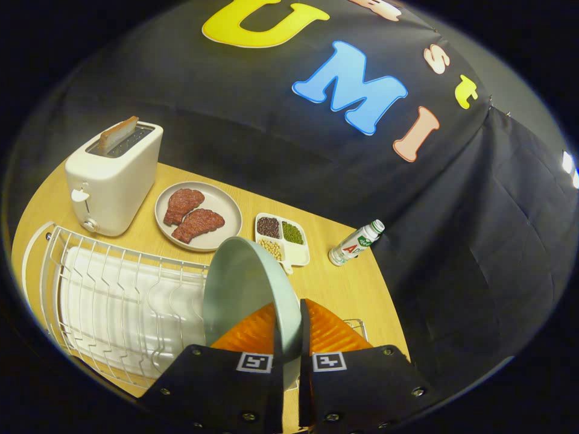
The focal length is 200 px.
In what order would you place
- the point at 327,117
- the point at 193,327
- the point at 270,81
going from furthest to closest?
the point at 327,117
the point at 270,81
the point at 193,327

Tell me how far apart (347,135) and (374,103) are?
171 mm

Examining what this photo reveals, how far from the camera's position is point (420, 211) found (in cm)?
86.7

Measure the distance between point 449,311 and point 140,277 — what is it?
1.15 m

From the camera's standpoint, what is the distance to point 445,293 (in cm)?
66.3

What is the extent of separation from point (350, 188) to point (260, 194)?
376 mm

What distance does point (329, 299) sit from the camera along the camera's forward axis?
456mm

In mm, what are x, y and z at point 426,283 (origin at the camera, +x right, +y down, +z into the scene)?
(702, 381, 779)

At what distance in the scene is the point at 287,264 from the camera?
46.8cm

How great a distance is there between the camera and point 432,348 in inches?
21.55

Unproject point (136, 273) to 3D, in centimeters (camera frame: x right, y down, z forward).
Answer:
(-25.6, 10.4, 24.0)

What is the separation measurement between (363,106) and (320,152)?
24.3cm

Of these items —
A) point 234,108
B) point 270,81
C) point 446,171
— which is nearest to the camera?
point 270,81

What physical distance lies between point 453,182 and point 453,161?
0.13m

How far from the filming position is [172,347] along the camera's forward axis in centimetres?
19.1

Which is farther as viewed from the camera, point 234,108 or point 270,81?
point 234,108

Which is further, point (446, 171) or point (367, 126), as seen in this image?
point (446, 171)

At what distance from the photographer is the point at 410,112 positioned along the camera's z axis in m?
0.54

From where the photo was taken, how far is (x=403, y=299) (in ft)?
2.79

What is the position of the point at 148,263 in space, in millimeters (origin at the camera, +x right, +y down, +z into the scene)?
(-255, 92, 279)

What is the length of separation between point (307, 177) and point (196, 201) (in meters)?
0.42

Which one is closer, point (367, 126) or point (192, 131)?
point (192, 131)

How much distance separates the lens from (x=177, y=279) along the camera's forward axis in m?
0.29
